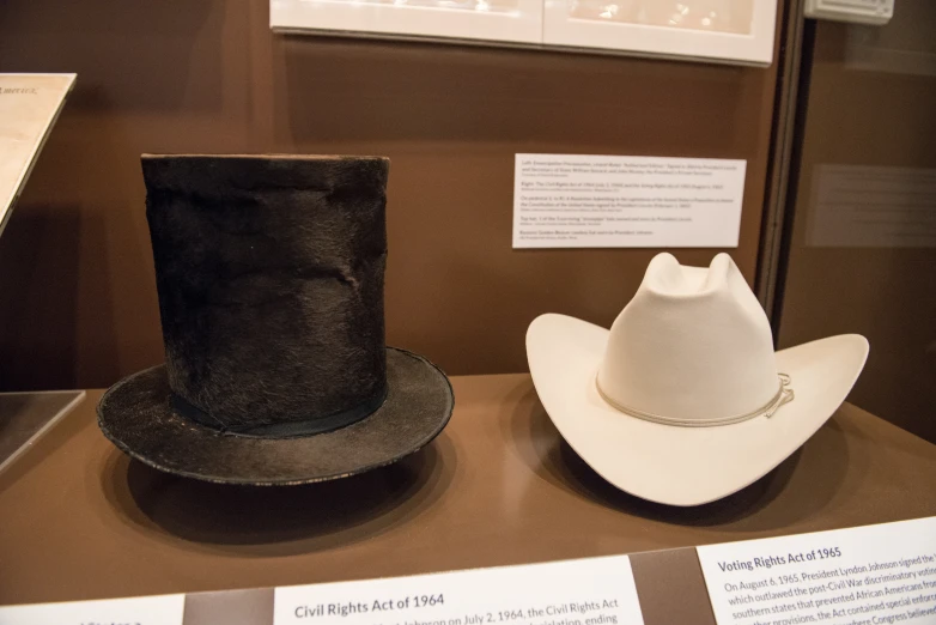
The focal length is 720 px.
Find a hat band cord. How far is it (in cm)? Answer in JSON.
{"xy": [283, 426], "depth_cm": 60.3}
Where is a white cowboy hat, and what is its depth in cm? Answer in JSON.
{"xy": [687, 386], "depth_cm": 66.1}
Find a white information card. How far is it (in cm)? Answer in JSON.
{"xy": [474, 599], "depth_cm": 50.6}
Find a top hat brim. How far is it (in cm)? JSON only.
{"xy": [278, 457], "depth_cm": 57.4}
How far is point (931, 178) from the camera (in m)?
0.950
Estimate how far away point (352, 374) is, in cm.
62.2
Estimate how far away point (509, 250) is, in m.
0.907
